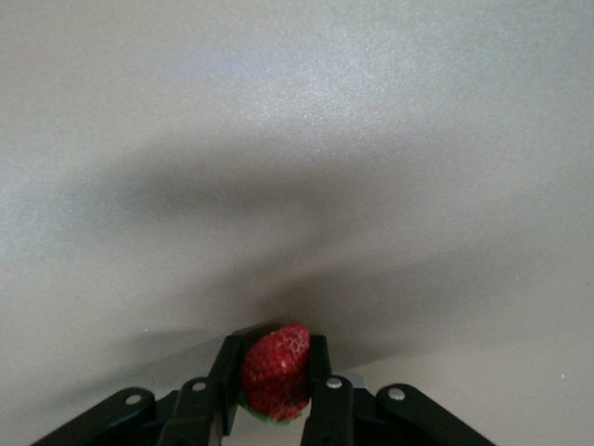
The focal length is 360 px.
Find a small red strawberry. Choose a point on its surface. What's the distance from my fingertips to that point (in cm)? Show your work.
Where the fingertips would meet: at (275, 355), depth ~ 16.4 cm
Small red strawberry: at (275, 372), depth ~ 13.2 cm
Forward = object depth - fingertip depth = 13.2 - 16.4 = -3.2 cm
Right of the fingertips ~ 0.2 cm
Down from the fingertips ~ -0.5 cm
Straight-line distance = sqrt(forward**2 + right**2 + down**2) = sqrt((-3.2)**2 + 0.2**2 + (-0.5)**2) = 3.2 cm
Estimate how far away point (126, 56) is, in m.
0.127
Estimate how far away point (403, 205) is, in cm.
14.0
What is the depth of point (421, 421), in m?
0.096
